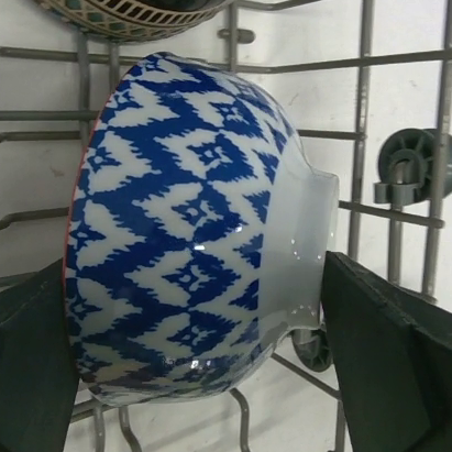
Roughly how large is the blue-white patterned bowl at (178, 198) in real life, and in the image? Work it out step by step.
True size ≈ 8.7 cm
Edge pixels: (177, 400), (221, 70)
Size in the image = √((221 - 177)² + (400 - 70)²) = 333 px
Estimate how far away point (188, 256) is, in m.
0.105
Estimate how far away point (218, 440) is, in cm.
25.1
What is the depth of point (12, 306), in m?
0.094
